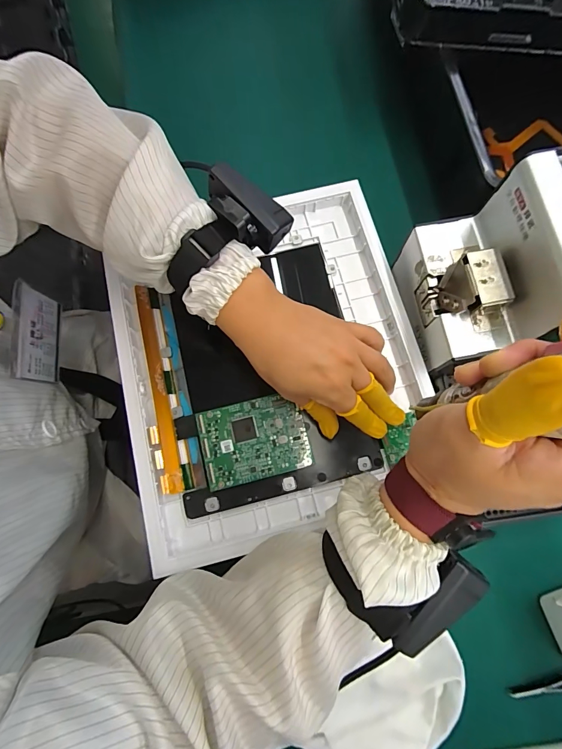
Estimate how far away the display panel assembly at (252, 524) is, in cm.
34.2
